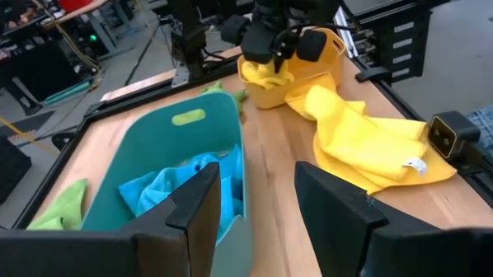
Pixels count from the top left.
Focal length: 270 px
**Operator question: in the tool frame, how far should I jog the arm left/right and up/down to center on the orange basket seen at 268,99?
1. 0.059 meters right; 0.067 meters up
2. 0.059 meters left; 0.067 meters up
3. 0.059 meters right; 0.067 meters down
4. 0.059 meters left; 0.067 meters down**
3.

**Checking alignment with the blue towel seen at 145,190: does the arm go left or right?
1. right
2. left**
2.

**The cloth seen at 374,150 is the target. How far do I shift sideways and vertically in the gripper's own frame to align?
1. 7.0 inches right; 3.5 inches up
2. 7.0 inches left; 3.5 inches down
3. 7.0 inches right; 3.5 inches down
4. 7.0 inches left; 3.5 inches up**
3.

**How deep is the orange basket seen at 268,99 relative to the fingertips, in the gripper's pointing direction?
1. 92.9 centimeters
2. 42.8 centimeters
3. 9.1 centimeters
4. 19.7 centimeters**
2.

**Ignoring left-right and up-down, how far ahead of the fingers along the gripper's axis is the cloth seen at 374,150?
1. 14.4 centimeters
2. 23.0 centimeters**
2.

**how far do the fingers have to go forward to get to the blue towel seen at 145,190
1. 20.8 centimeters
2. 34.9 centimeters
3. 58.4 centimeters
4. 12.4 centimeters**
1.

